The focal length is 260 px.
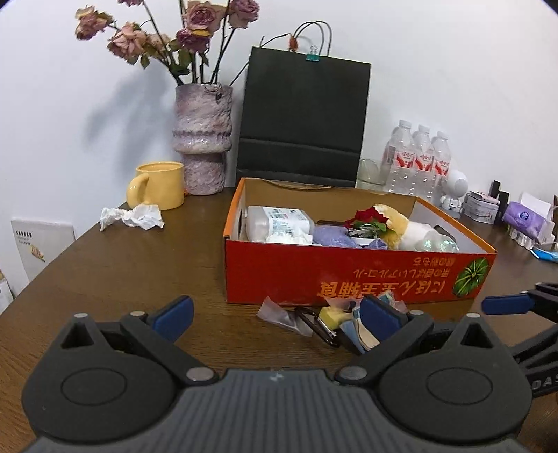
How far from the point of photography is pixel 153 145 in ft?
1.99

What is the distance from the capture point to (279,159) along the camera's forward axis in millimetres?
524

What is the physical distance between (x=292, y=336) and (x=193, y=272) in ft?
0.46

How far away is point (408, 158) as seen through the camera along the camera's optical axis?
1.931 ft

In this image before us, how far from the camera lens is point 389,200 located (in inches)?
17.80

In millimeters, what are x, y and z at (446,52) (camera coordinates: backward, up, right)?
(-511, 508, 485)

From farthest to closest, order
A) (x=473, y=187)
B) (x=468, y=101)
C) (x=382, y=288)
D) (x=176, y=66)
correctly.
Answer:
1. (x=473, y=187)
2. (x=468, y=101)
3. (x=176, y=66)
4. (x=382, y=288)

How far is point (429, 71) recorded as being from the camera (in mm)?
541

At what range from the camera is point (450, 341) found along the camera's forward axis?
0.214 feet

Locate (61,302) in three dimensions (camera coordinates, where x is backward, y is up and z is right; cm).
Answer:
(-19.7, -7.9, -23.2)

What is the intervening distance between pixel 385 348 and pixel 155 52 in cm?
55.7

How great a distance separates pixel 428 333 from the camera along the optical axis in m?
0.08

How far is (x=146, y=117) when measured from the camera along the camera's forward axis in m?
0.58

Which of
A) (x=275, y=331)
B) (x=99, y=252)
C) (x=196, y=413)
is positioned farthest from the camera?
(x=99, y=252)

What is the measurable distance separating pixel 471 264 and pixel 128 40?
0.60 metres

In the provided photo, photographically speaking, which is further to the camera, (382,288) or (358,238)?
(358,238)

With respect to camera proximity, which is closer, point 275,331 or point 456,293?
point 275,331

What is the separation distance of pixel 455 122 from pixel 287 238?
672 millimetres

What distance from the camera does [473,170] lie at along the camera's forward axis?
658mm

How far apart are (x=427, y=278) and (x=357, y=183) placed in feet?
1.32

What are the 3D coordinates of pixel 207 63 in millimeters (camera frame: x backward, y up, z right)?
(-416, 313, -136)

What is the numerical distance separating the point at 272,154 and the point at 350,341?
0.40 metres
